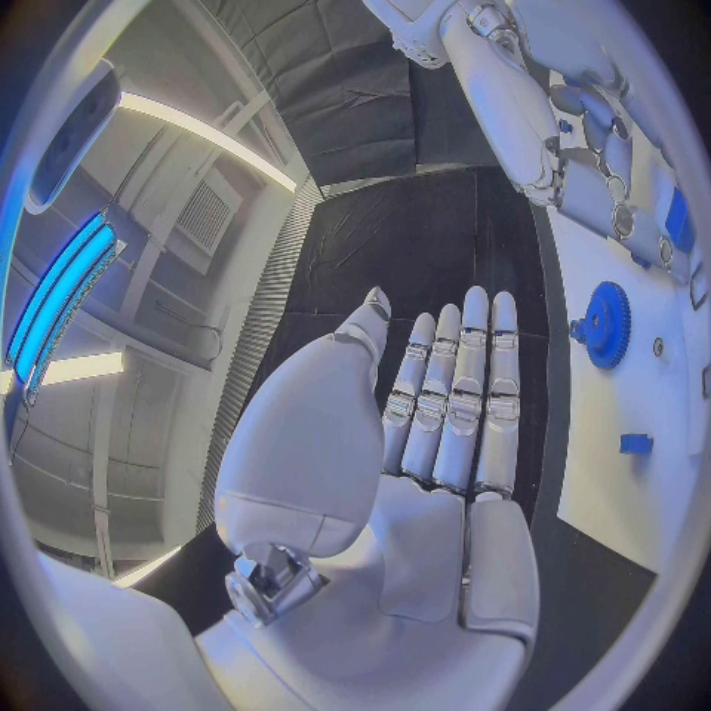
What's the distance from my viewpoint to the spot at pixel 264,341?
About 126.0 cm.
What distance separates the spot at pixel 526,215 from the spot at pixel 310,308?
About 110.8 cm.
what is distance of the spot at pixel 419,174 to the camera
About 99.1 cm.
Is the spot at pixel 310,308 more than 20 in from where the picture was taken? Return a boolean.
True
